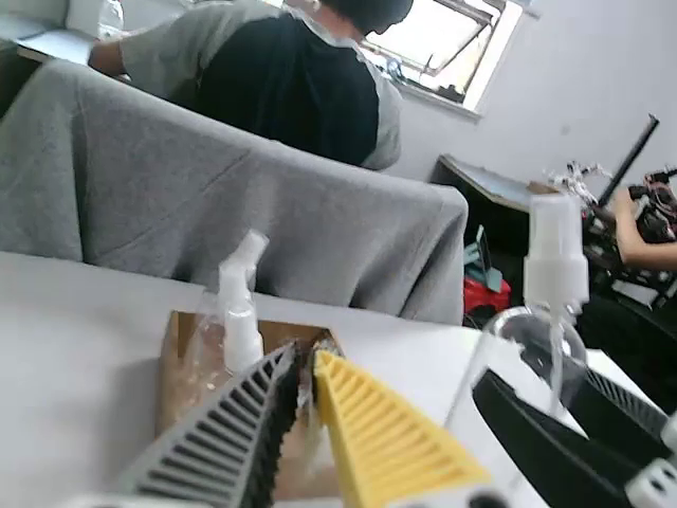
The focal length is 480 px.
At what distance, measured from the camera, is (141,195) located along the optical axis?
1.598ft

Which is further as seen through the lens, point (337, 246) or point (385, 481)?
point (337, 246)

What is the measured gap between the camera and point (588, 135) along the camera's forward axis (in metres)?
2.640

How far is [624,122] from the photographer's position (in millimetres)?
2620

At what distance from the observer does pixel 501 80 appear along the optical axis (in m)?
2.436

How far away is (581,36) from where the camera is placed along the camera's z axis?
238.3 centimetres

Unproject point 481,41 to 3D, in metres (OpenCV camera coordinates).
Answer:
(0.740, -1.040, 2.369)

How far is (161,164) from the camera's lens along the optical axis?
474mm

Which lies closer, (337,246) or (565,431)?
(565,431)

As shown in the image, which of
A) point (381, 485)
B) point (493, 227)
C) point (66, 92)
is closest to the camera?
point (381, 485)

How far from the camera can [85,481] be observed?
29.5 centimetres

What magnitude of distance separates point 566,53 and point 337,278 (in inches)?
94.88

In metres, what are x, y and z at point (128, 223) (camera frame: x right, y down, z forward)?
(-0.209, -0.030, 0.494)

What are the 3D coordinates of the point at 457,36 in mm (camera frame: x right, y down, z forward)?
(615, -1057, 2349)

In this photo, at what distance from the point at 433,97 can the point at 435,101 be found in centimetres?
2.0

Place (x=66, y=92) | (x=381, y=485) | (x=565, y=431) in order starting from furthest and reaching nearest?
(x=66, y=92), (x=565, y=431), (x=381, y=485)

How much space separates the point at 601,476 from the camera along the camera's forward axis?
0.138 meters

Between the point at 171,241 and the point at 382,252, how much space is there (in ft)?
0.795

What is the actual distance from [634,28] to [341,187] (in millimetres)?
2626

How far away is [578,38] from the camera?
7.833 feet

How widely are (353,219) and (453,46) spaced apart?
84.71 inches

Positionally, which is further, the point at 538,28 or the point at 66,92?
the point at 538,28

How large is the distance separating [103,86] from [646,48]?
2.863 metres
